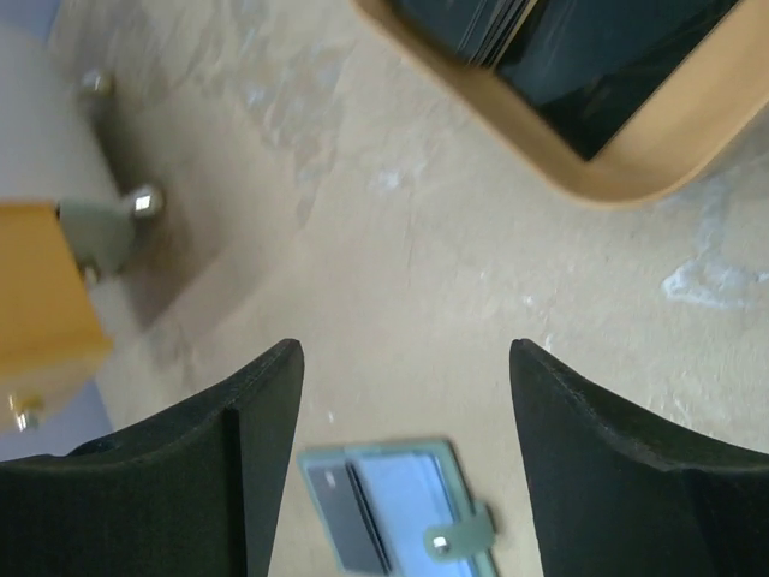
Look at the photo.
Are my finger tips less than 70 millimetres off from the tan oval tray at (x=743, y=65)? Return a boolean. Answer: False
